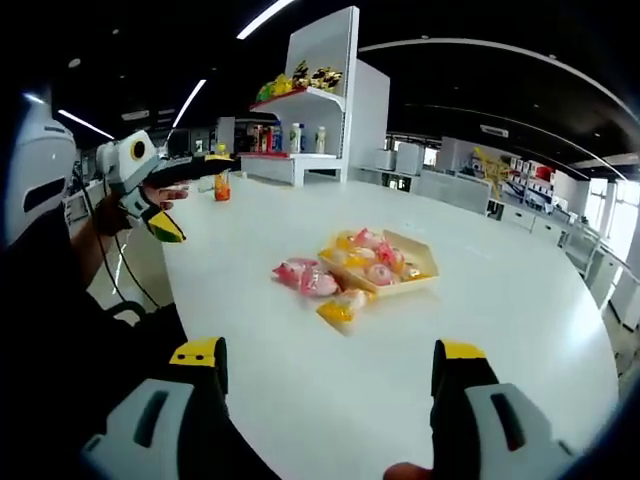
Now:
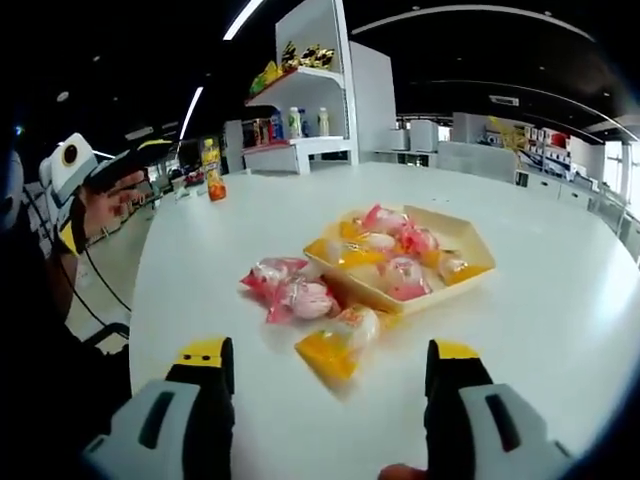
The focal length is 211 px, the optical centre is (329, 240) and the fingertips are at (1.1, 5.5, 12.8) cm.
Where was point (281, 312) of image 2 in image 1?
[307, 291]
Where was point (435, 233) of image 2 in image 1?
[402, 251]
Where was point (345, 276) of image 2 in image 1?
[346, 271]
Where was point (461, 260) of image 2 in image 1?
[416, 269]
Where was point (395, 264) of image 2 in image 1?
[374, 267]
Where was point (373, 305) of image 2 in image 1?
[361, 288]
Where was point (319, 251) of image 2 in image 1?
[328, 256]
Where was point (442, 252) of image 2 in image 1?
[405, 264]
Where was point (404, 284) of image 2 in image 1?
[379, 279]
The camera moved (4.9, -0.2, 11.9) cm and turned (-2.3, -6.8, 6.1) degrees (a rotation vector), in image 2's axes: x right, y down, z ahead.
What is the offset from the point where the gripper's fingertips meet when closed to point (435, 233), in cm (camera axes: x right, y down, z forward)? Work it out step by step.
Same point in image 1: (402, 251)
Lens distortion: small
Without the rotation = (402, 251) rotated by (2.3, 6.8, -6.1) degrees = (432, 233)
Parallax in x = 432 − 435 = -3 px, too small to triangulate
Depth by eye ≈ 27.1 cm
Right of the camera ≈ 15.0 cm
Down from the camera ≈ -1.0 cm
From the fingertips = (right, down, depth) − fingertips = (15.0, -1.0, 27.1) − (1.1, 5.5, 12.8) = (13.9, -6.5, 14.3) cm
Between the fingers? no
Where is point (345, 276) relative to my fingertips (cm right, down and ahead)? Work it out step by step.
Same point in image 1: (346, 271)
Lens distortion: small
Without the rotation = (346, 271) rotated by (2.3, 6.8, -6.1) degrees = (374, 260)
Parallax in x = 374 − 345 = 29 px
Pixels from centre = 374 − 329 = 45 px
Depth = (focal length × move right − pixels from centre × move ahead) ÷ parallax = (211 × 4.9 − 45 × 11.9) ÷ 29 = (1033.9 − 535.5) ÷ 29 = 498.4 ÷ 29 = 17.2 cm
Right of the camera = (x − centre x) × depth ÷ focal length = (345 − 329) × 17.2 ÷ 211 = 1.3 cm
Down from the camera = (y − centre y) × depth ÷ focal length = (276 − 240) × 17.2 ÷ 211 = 2.9 cm
From the fingertips = (right, down, depth) − fingertips = (1.3, 2.9, 17.2) − (1.1, 5.5, 12.8) = (0.2, -2.6, 4.4) cm
Between the fingers? no
